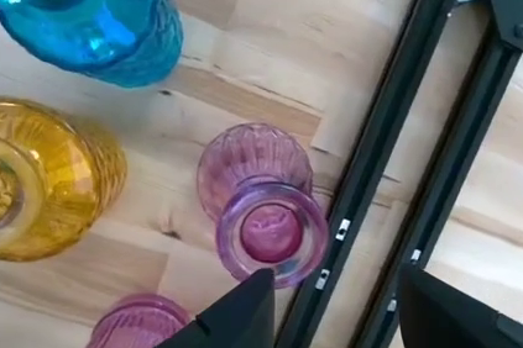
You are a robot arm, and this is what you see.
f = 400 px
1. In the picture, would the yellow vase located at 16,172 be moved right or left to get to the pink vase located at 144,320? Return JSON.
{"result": "right"}
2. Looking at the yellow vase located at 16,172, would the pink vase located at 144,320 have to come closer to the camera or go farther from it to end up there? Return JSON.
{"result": "closer"}
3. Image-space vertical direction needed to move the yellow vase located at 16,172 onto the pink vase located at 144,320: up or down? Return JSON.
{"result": "down"}
